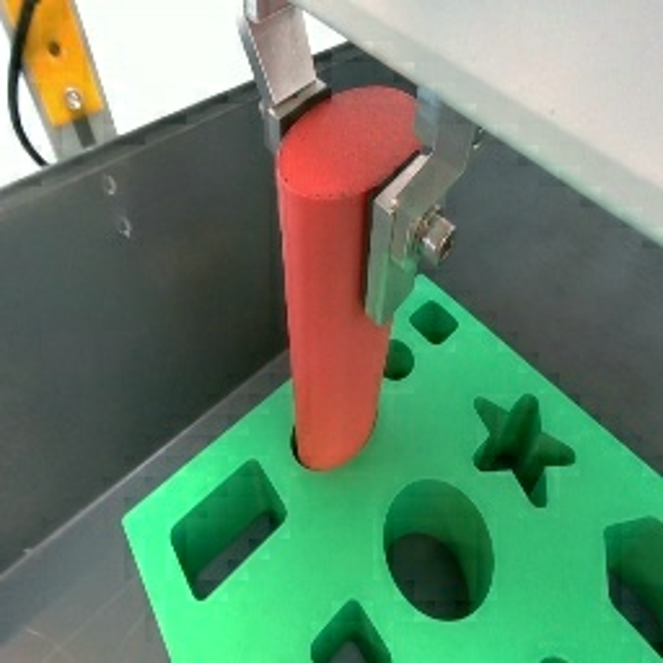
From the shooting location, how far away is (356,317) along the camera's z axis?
145mm

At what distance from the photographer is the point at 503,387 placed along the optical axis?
9.58 inches

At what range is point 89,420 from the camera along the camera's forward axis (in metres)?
0.249

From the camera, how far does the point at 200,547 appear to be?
0.225m

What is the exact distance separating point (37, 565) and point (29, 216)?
0.156m

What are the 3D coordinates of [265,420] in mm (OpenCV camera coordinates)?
(-34, 39, 235)

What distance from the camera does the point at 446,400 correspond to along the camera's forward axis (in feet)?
0.785

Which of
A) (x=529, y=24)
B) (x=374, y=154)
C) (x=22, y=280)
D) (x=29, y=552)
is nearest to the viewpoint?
(x=529, y=24)

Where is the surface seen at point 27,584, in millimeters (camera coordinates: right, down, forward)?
(-175, 112, 236)

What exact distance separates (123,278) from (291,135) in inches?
6.45

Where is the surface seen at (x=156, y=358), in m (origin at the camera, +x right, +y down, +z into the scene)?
(-0.111, 0.014, 0.267)

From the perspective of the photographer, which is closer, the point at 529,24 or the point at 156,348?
the point at 529,24

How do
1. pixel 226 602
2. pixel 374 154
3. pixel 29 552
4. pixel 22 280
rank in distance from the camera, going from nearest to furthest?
pixel 374 154, pixel 226 602, pixel 22 280, pixel 29 552

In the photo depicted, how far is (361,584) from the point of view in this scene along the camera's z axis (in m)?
0.185

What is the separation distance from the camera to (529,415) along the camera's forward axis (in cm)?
24.2

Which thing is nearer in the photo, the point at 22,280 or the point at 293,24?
the point at 293,24

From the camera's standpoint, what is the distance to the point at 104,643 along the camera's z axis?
21.9 centimetres

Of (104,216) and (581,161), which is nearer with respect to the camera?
(581,161)

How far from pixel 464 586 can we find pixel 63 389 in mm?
248

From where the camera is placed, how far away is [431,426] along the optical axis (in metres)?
0.230

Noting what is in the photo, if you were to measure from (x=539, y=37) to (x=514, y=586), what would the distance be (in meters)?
0.179

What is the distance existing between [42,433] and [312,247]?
20.7 cm

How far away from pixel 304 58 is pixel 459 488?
0.169 metres
